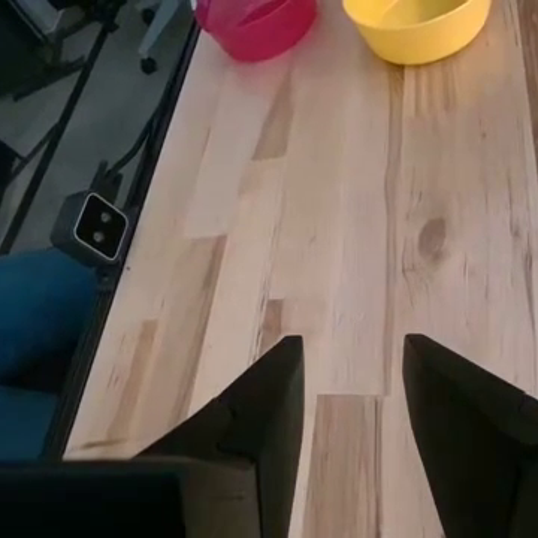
How far into the scene is the yellow bowl @ x=416, y=30, counting from the camera? A rough figure will do. Don't use digits.
Thirty-six centimetres.
Work out how much the end effector should move sideways and vertically to point at the yellow bowl @ x=416, y=30. A rough figure will do. Don't use digits.
Right seven centimetres and up ten centimetres.
